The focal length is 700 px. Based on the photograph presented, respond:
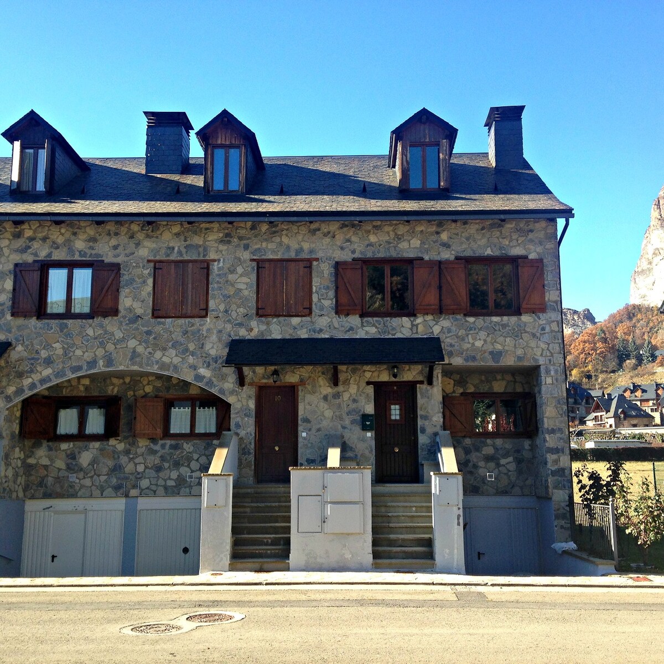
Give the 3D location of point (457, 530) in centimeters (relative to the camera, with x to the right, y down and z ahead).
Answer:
(231, 365, 1288)

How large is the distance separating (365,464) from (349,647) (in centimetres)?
819

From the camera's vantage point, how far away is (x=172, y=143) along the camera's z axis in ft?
63.5

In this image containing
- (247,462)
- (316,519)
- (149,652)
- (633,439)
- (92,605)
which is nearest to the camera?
(149,652)

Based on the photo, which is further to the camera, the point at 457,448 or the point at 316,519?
the point at 457,448

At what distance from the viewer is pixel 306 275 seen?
1634 centimetres

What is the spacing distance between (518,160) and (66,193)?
11.8 metres

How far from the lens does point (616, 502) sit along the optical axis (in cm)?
1401

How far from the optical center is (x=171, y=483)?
1645 centimetres

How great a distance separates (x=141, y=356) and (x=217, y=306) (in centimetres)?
208

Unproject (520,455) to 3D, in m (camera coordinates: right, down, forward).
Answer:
(4.42, 2.89, 16.42)

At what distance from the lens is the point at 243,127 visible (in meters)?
17.5

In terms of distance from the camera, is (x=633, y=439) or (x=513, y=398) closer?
(x=513, y=398)

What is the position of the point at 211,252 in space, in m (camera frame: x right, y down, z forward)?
(-2.85, -1.87, 16.50)

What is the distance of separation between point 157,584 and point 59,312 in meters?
7.37

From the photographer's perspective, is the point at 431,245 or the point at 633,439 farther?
the point at 633,439

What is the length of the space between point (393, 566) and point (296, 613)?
4027 millimetres

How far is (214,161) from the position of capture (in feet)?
57.7

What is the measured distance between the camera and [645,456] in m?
39.1

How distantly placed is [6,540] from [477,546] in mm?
10664

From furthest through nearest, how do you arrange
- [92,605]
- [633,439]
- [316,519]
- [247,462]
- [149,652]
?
[633,439], [247,462], [316,519], [92,605], [149,652]

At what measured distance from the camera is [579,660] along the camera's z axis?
7035 millimetres

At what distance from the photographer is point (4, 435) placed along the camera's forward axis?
51.3ft
